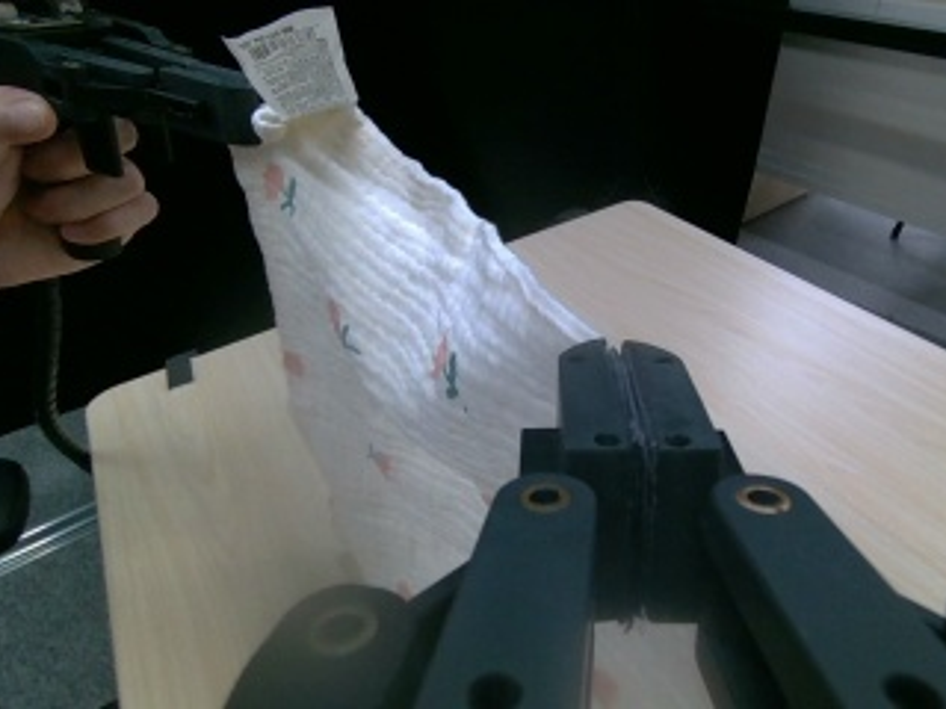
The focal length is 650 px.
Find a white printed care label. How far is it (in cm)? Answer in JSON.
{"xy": [291, 57], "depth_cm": 22.7}
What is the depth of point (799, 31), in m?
1.371
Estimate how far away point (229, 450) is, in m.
0.475
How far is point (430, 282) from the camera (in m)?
0.186
